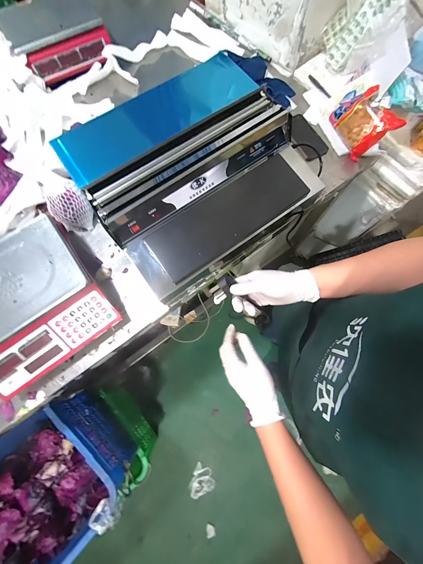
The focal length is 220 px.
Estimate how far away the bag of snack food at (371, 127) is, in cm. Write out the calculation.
Opposite edges: (351, 159), (405, 119)
Actual size ≈ 19.1 cm
Size in pixels = √((405 - 351)² + (159 - 119)²) = 67 px
Depth = focal length × actual size / size in pixels = 220 × 19.1 / 67 = 62.7 cm
